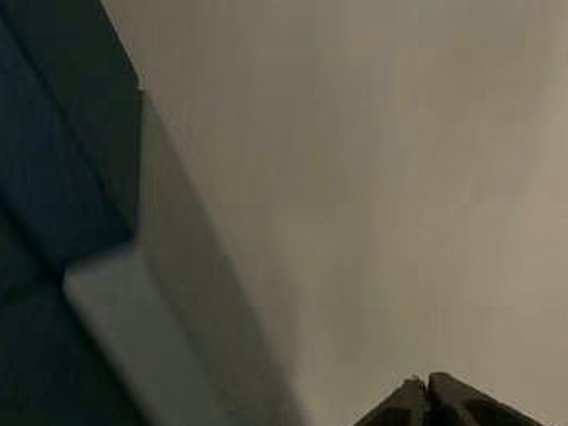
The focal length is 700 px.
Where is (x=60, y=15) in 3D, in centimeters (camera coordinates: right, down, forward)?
(-4.3, -3.8, 14.7)

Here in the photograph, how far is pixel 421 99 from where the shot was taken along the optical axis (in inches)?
6.70

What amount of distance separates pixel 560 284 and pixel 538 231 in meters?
0.022

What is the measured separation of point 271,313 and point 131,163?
54 mm

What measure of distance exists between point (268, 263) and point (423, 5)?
0.073 meters

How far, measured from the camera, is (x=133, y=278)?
0.173 meters

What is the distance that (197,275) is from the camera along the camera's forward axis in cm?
17.8

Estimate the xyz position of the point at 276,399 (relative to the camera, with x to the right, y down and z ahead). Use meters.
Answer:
(-0.002, 0.054, 0.200)

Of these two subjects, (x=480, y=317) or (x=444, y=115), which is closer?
(x=444, y=115)

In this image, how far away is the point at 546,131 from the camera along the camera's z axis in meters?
0.180

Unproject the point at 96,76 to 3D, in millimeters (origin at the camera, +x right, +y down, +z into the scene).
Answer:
(-38, -28, 154)

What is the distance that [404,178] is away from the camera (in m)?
0.178

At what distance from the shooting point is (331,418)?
0.207 metres

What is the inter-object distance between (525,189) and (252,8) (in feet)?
0.283

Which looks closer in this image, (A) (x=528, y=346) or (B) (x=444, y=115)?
(B) (x=444, y=115)

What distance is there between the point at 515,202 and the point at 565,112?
0.027 metres

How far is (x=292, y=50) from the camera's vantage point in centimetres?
16.0

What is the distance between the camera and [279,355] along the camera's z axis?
19.4 centimetres

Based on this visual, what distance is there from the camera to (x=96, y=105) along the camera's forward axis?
156mm

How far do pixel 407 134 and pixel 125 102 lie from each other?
6.6 centimetres
